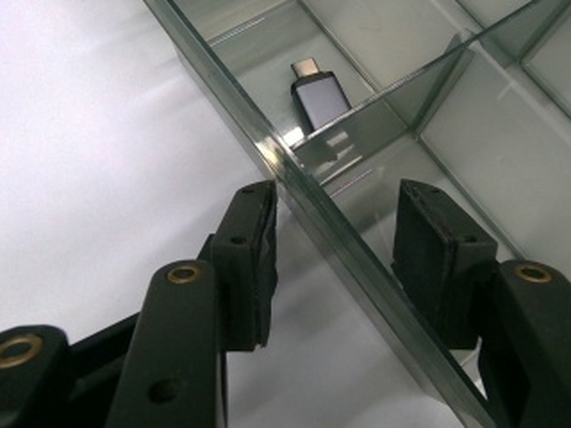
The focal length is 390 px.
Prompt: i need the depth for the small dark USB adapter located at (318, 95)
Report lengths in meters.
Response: 0.114 meters

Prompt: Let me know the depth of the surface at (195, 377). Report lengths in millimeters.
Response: 42 millimeters

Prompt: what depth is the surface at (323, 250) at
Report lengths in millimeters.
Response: 107 millimeters

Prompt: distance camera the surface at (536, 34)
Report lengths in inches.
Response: 4.3 inches

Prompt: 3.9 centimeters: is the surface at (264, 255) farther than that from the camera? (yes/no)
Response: yes

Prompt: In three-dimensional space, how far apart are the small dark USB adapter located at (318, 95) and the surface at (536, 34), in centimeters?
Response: 6.8 centimeters

